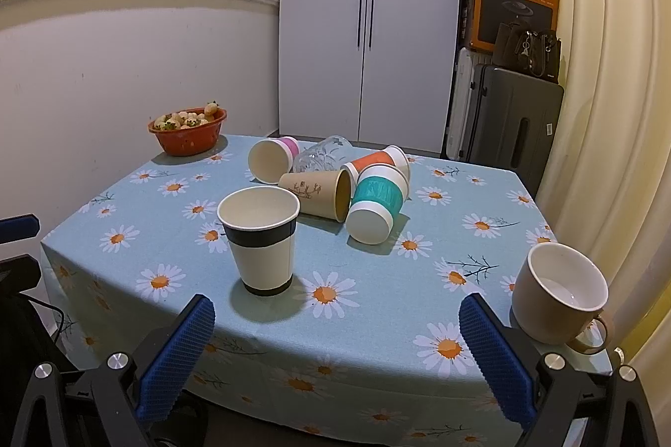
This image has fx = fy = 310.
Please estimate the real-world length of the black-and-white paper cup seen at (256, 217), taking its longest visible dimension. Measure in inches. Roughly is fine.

4

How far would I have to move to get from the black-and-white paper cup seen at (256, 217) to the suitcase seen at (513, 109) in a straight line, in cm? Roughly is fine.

117

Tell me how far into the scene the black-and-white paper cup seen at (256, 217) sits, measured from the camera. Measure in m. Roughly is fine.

0.29

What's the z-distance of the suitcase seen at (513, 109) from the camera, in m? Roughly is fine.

1.03

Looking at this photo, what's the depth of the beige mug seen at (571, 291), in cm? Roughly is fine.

26

